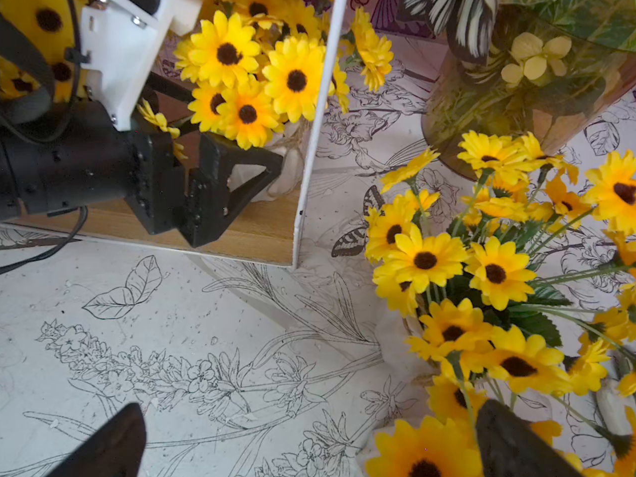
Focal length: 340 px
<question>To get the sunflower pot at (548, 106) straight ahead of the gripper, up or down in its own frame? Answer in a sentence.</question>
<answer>Move the gripper up.</answer>
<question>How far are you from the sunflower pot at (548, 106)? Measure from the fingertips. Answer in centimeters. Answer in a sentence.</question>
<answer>It's 31.5 cm.</answer>
